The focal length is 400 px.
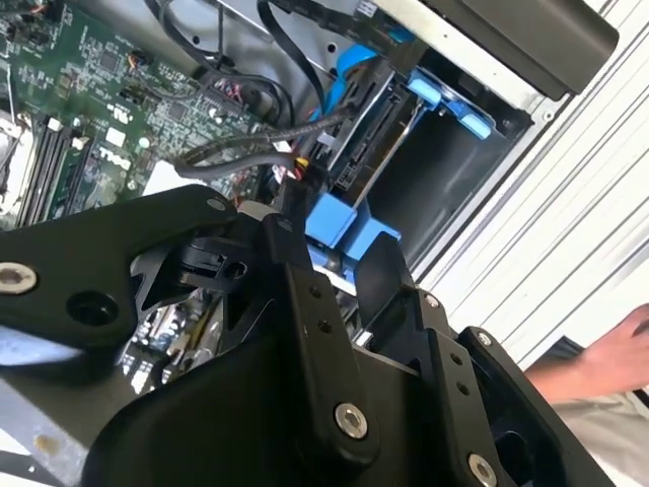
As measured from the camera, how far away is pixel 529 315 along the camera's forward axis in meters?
0.44

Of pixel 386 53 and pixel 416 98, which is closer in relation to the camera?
pixel 386 53

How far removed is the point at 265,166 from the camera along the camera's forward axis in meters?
0.30

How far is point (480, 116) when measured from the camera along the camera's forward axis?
0.646 feet

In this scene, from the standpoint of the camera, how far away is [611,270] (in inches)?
16.28

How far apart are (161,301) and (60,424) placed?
0.05 meters

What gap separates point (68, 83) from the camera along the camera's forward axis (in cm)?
31.3

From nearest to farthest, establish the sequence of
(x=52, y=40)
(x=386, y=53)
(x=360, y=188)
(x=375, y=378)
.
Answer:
(x=375, y=378) < (x=386, y=53) < (x=360, y=188) < (x=52, y=40)

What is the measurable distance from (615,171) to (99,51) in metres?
0.45

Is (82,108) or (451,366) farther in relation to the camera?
(82,108)

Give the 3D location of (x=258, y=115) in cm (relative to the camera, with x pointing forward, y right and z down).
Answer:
(33.1, -5.4, -10.4)

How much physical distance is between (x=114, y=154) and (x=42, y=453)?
1.071ft

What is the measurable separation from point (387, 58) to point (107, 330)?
0.442ft

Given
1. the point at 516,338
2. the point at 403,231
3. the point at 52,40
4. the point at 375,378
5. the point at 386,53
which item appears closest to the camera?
the point at 375,378

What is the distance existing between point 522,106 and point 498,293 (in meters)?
0.28

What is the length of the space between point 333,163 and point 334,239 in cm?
4.2

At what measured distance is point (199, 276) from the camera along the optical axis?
0.11 metres

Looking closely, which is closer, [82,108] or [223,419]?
[223,419]

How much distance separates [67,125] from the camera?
1.064 feet

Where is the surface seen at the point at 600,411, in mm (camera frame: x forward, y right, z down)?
(613, 429, 262)

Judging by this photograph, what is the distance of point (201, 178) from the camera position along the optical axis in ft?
0.57

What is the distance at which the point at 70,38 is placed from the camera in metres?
0.30

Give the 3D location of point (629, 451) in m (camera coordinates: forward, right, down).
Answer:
(0.591, 0.455, 0.312)
